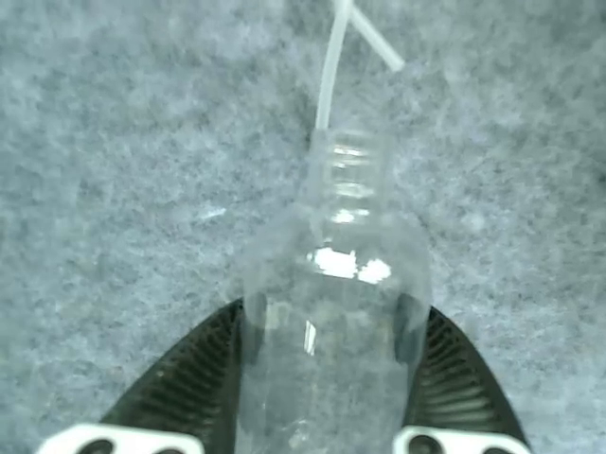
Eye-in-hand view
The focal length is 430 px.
The surface at (x=186, y=415) has a depth from the camera of 8 centimeters.
The camera sees the surface at (x=195, y=317) at a depth of 12 centimeters.
The surface at (x=66, y=422) has a depth from the camera of 13 centimeters.
A string stretched from the surface at (x=115, y=256) to the surface at (x=451, y=139) would measure 10 centimeters.
The distance from the camera to the surface at (x=451, y=139) is 11 centimeters.
The surface at (x=357, y=44) lies at roughly 11 centimeters from the camera.
The direct distance between the surface at (x=273, y=235) and the surface at (x=357, y=44) works out to 5 centimeters.
